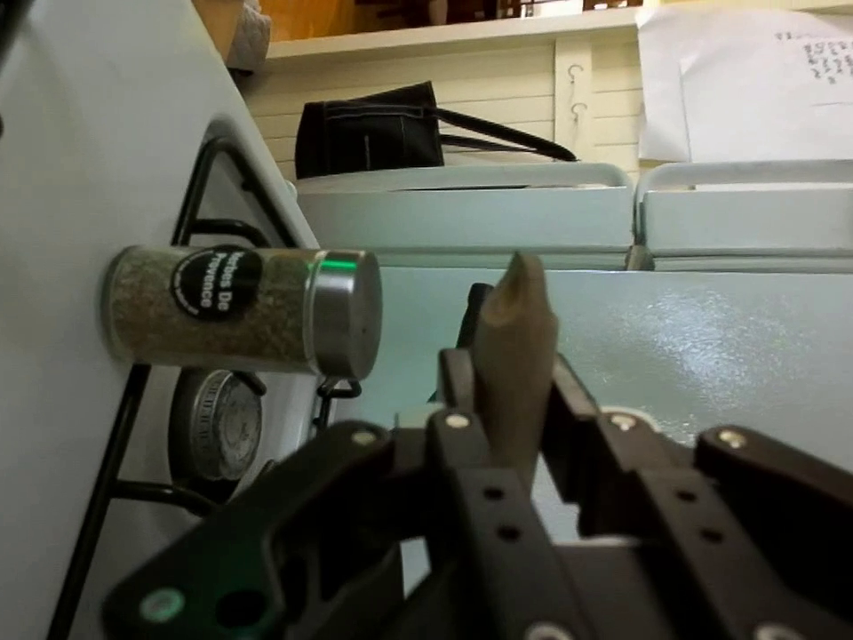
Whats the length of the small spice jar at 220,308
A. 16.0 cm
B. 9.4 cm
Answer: B.
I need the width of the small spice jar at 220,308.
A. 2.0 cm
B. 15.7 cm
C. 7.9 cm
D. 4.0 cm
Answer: D.
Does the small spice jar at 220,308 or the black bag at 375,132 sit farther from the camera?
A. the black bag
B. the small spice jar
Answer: A.
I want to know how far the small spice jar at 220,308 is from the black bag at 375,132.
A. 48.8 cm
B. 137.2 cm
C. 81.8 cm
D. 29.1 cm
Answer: B.
